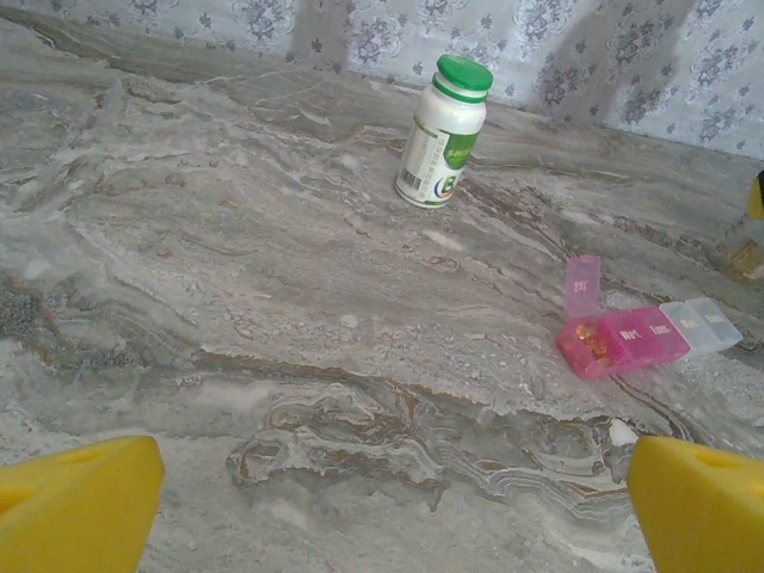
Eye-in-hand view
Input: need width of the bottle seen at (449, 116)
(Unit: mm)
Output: The bottle seen at (449, 116): about 46 mm.
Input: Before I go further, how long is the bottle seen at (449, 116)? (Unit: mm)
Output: I make the bottle seen at (449, 116) about 112 mm.
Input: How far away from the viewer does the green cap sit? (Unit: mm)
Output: It's 316 mm away.
